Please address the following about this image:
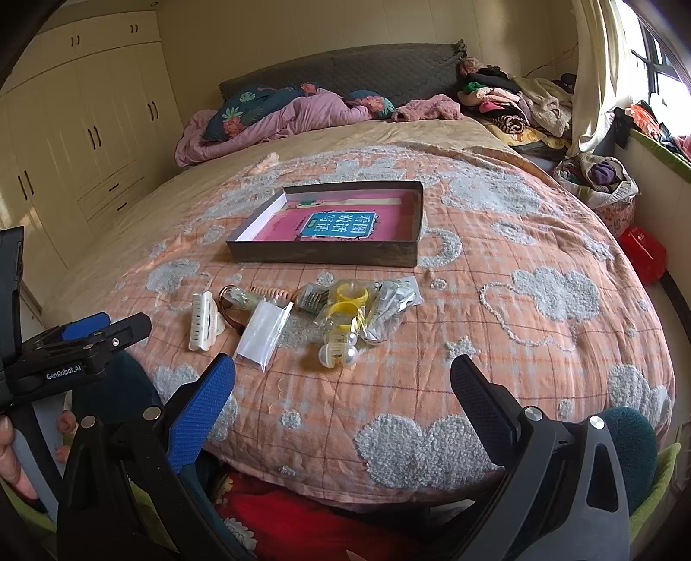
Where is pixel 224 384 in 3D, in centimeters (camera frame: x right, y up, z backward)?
(-5.1, -4.3, -9.9)

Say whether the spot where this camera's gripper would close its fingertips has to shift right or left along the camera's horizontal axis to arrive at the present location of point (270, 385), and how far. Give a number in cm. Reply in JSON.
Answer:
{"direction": "left", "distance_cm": 7.7}

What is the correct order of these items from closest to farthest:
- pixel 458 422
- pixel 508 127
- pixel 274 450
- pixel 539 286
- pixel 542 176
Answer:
pixel 458 422 < pixel 274 450 < pixel 539 286 < pixel 542 176 < pixel 508 127

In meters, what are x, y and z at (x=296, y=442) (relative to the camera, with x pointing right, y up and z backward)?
(-0.045, -0.156, -0.222)

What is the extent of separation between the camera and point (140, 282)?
43.9cm

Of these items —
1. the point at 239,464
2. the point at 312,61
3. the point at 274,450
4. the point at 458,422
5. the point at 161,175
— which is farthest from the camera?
the point at 161,175

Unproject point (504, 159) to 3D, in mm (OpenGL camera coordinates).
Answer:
(486, 374, -628)

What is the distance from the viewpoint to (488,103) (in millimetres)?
1172

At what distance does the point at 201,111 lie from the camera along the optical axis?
4.705 ft

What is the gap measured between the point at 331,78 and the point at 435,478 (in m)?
2.33

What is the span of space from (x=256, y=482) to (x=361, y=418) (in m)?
0.23

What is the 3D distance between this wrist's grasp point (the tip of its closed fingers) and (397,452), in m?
0.14

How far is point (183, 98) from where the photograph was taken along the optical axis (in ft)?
6.48

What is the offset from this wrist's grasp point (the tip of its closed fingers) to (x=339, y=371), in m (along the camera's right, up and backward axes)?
(-0.005, -0.051, -0.126)

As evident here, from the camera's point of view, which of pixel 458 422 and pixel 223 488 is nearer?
pixel 458 422

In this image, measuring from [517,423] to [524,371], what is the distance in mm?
198

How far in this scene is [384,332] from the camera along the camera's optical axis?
278 millimetres

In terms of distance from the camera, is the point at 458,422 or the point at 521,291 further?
the point at 521,291

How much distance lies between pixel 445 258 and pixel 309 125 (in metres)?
1.45

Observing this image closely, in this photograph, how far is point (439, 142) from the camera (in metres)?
0.84

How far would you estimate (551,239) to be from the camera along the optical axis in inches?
13.25

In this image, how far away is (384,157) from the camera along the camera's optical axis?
29.39 inches

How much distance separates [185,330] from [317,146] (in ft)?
3.14

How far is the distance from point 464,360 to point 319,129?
5.414 ft

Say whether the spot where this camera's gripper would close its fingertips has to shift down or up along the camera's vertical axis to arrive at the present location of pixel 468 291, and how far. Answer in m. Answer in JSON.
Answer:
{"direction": "up", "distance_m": 0.027}

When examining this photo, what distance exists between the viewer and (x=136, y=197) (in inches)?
72.59

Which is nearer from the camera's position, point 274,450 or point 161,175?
point 274,450
